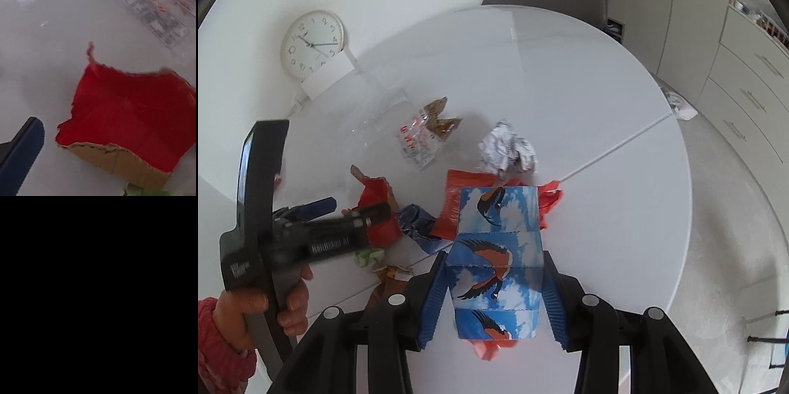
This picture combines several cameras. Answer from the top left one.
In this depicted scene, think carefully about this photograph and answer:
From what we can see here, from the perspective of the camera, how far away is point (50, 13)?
0.181m

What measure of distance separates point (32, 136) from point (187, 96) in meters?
0.082

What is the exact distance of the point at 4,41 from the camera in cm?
17.6

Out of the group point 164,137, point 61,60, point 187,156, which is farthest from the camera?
point 61,60

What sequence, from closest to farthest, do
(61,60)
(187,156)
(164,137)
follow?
(164,137)
(187,156)
(61,60)

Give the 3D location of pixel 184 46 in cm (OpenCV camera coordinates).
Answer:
(7.1, -4.1, 16.8)

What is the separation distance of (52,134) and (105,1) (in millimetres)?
120

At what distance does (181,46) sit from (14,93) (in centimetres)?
13.9

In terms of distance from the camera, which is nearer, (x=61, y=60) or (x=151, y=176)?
(x=151, y=176)

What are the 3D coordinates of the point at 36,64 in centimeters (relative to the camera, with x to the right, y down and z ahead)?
(-4.9, -2.5, 16.9)

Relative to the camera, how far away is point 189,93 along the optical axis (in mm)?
111

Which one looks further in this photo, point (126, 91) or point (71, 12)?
point (71, 12)

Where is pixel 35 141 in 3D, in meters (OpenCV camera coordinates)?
(-0.031, 0.022, 0.106)

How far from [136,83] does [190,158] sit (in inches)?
2.95

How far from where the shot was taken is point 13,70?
0.555ft

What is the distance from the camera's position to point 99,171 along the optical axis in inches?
5.86

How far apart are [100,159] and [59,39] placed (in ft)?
0.336

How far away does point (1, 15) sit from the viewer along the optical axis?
0.601ft

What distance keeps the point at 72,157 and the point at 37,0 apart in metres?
0.138

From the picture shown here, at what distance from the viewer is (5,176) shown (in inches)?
3.07

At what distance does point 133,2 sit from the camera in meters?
0.161

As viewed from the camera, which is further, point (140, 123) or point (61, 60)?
point (61, 60)

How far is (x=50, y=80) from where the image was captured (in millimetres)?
166
